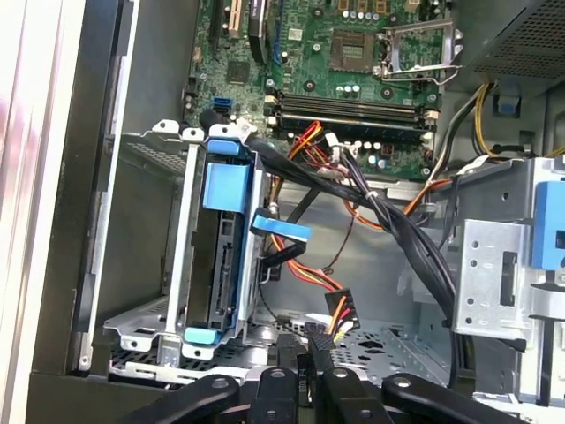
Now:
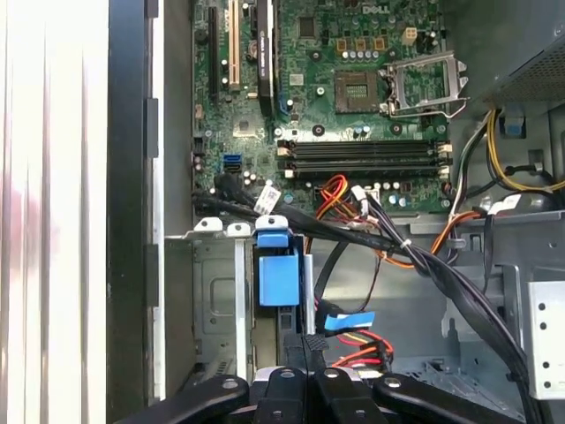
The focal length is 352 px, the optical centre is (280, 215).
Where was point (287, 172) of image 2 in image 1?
[270, 119]
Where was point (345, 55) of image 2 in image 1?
[346, 14]
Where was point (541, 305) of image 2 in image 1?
[474, 243]
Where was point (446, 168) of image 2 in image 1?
[428, 133]
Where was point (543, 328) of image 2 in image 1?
[473, 265]
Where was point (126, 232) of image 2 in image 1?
[86, 118]
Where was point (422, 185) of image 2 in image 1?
[404, 150]
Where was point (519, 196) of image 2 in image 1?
[487, 157]
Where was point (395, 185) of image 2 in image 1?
[377, 145]
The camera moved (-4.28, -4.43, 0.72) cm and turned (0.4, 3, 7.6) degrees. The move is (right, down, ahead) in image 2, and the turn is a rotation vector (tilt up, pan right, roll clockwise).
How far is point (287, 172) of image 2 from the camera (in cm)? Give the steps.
Same point in image 1: (270, 119)
Lens distortion: small
Corrected for the turn = (270, 119) rotated by (-0.4, -3, -7.6) degrees = (239, 125)
Shift in x = 239 - 287 = -48 px
Pixels from centre = 239 - 280 = -41 px
Depth = (focal length * move right - pixels from centre * move ahead) / shift = (352 * (-4.28) - (-41) * 0.72) / (-48) = (-1506.56 - (-29.52)) / (-48) = -1477.04 / (-48) = 30.8 cm
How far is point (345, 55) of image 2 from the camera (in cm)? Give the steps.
Same point in image 1: (346, 14)
Lens distortion: small
Corrected for the turn = (346, 14) rotated by (-0.4, -3, -7.6) degrees = (300, 13)
Shift in x = 300 - 345 = -45 px
Pixels from centre = 300 - 280 = 20 px
Depth = (focal length * move right - pixels from centre * move ahead) / shift = (352 * (-4.28) - 20 * 0.72) / (-45) = (-1506.56 - 14.4) / (-45) = -1520.96 / (-45) = 33.8 cm
